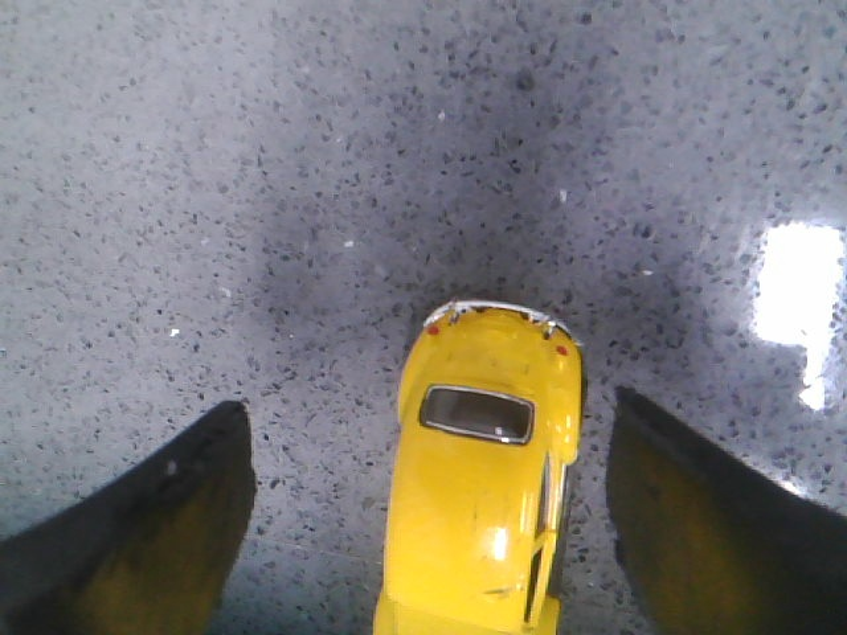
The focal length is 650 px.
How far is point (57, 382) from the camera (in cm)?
21.6
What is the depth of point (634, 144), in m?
0.156
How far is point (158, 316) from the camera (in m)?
0.201
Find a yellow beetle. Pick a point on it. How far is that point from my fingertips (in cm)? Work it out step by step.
Where the fingertips would meet: pixel (422, 476), depth ≈ 11.6 cm
Yellow beetle: pixel (492, 390), depth ≈ 13.8 cm
Ahead = object depth - fingertip depth = 13.8 - 11.6 = 2.2 cm
Right of the fingertips ≈ 1.5 cm
Down from the fingertips ≈ -1.2 cm
Distance = √(ahead² + right² + down²) = √(2.2² + 1.5² + (-1.2)²) = 2.9 cm
